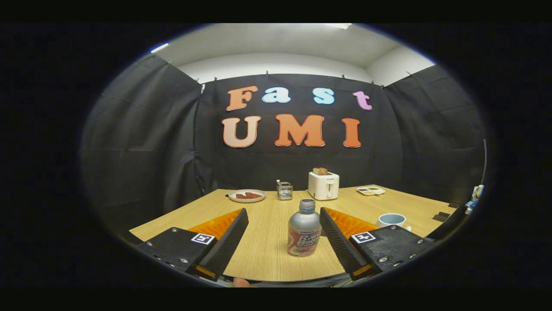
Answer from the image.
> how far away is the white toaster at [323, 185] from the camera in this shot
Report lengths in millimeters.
618
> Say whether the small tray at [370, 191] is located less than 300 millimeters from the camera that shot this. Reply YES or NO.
NO.
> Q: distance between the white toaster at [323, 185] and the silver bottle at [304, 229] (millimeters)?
433
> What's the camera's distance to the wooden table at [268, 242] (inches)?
12.0
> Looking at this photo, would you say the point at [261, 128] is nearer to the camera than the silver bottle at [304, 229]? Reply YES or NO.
NO.
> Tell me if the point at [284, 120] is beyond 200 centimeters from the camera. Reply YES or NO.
NO.
